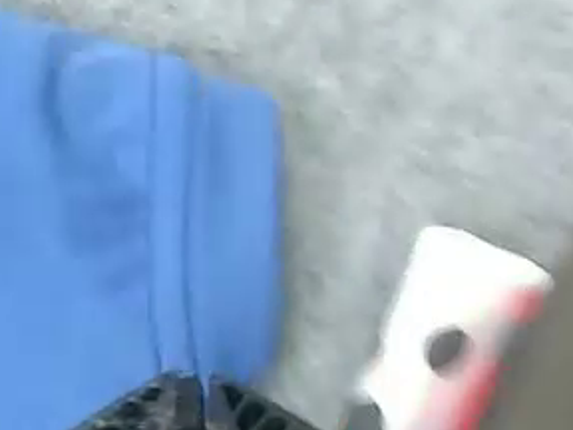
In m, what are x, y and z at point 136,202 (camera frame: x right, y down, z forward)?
(-0.028, -0.002, 0.167)

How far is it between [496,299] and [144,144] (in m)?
0.075

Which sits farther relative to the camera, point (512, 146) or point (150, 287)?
point (512, 146)

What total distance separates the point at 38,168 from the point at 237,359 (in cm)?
5.2

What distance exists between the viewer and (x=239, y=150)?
175 mm

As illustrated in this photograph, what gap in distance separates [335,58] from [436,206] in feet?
0.122

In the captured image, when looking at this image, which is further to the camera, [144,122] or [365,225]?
[365,225]

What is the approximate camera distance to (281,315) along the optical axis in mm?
187

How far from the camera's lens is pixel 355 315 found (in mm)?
190

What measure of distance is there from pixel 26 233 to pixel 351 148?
0.067 metres

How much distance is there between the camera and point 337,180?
0.188 meters

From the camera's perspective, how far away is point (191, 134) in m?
0.168

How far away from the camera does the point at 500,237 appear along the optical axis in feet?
0.640

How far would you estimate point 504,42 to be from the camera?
19.3 centimetres

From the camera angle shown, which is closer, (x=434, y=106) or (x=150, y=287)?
(x=150, y=287)

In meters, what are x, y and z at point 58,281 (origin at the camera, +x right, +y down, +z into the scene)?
(-0.043, 0.013, 0.168)

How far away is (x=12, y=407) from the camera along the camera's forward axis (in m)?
0.168

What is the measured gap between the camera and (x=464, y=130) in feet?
0.632

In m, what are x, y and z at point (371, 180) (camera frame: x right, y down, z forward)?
(0.018, -0.007, 0.189)

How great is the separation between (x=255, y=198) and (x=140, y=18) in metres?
0.042

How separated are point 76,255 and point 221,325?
3.0 centimetres
